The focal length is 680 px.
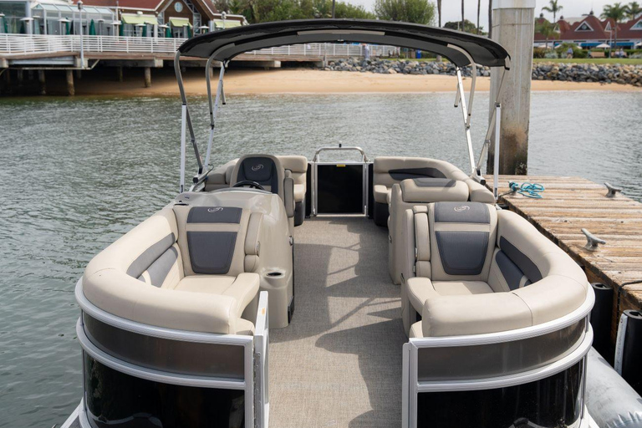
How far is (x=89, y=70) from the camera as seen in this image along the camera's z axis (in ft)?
130

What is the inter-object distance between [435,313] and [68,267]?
6.74m

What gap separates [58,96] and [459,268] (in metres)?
33.3

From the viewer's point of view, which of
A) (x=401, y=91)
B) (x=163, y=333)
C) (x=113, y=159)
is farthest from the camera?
(x=401, y=91)

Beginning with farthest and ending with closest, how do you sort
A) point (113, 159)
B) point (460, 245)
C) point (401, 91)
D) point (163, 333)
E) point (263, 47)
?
point (401, 91) > point (113, 159) > point (263, 47) > point (460, 245) > point (163, 333)

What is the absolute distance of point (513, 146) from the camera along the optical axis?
10344 millimetres

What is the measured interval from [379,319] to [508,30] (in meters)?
6.20

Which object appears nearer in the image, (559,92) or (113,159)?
(113,159)

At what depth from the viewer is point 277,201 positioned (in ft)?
16.1

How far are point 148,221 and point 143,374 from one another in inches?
65.9

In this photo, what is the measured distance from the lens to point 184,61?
37656 millimetres

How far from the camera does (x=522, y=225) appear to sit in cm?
427

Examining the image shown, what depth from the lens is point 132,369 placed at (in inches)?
115

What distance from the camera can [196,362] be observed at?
2871 millimetres

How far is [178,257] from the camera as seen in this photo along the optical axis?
4602 millimetres

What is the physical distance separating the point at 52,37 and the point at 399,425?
1373 inches

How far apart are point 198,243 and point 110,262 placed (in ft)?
4.08

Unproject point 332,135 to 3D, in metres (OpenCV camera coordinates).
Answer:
(0.35, -2.46, 21.28)

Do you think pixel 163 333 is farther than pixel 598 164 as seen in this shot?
No

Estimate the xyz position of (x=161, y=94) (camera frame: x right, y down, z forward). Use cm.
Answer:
(-816, -610, 3503)

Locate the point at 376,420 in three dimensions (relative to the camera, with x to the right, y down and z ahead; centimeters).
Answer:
(29, 108, 359)

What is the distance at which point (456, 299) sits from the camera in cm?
304

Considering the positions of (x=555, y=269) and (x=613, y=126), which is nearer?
(x=555, y=269)
